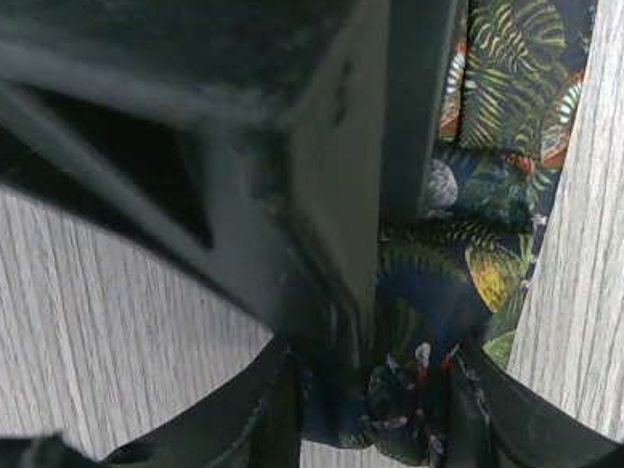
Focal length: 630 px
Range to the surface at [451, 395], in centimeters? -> 9.4 centimeters
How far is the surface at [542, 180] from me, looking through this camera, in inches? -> 5.0 inches
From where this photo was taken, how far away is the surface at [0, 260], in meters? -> 0.168 meters
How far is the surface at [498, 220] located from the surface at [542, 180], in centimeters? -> 1.4 centimeters
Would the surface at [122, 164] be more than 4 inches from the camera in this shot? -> no
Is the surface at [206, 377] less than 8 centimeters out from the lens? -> no
